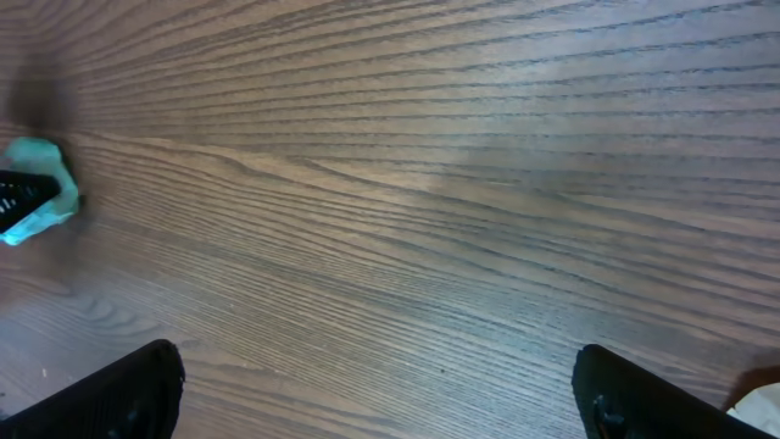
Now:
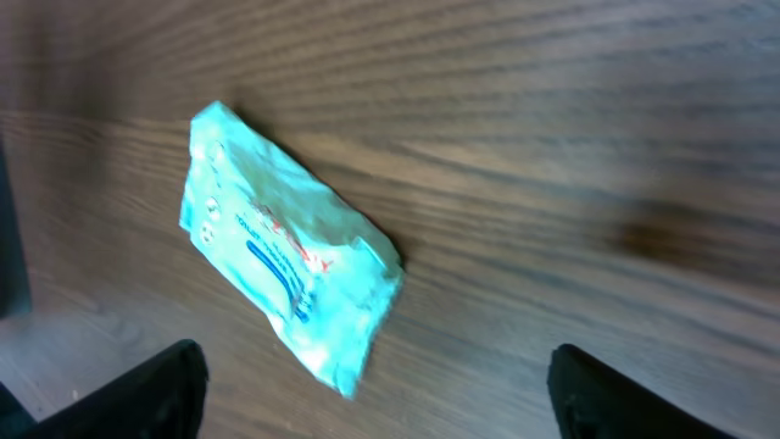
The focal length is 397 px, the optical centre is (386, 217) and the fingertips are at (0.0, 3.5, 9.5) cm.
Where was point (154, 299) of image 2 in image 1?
[125, 278]
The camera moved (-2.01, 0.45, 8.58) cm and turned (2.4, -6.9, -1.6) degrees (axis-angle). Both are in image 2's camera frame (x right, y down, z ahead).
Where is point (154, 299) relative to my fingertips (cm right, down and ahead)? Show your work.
Same point in image 1: (125, 278)
Lens distortion: small
Without the rotation = (125, 278) rotated by (-2.4, 6.9, 1.6) degrees = (186, 284)
Shift in x = 186 − 154 = 32 px
Pixels from centre = 186 − 386 = -200 px
Depth = (focal length × move right − pixels from centre × move ahead) ÷ shift = (397 × (-2.01) − (-200) × 8.58) ÷ 32 = (-797.97 − (-1716)) ÷ 32 = 918.03 ÷ 32 = 28.7 cm
Right of the camera ≈ -16.9 cm
Down from the camera ≈ 6.0 cm
Offset = (right, down, depth) − fingertips = (-16.9, 6.0, 28.7) − (0.0, 3.5, 9.5) = (-16.9, 2.5, 19.2) cm
Between the fingers? no
